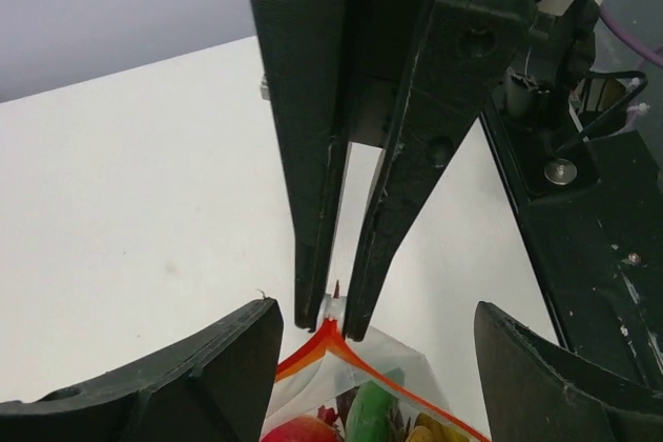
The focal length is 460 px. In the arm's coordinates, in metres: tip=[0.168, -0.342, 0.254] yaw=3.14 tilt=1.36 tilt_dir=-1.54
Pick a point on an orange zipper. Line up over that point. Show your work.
Orange zipper: pixel (329, 339)
Spot straight below the gripper: (437, 415)
Error right in the picture ≈ -0.020 m
Error up in the picture ≈ -0.006 m (as if seen from straight overhead; perspective puts the point's pixel above the landing spot)
Picture right, in the arm's axes = (cos(yaw), sin(yaw)) = (cos(3.14), sin(3.14)) = (-1.000, 0.002)
Picture up, in the arm's axes = (-sin(yaw), cos(yaw)) = (-0.002, -1.000)
Move = error right × picture right + error up × picture up = -0.020 × (-1.000, 0.002) + (-0.006) × (-0.002, -1.000) = (0.020, 0.006) m
New position = tip + move = (0.168, -0.342) + (0.020, 0.006) = (0.188, -0.336) m
Length of the move = √(0.020² + 0.006²) = 0.021 m
Lined up already (within 0.02 m)? 0.021 ≥ 0.02, so no
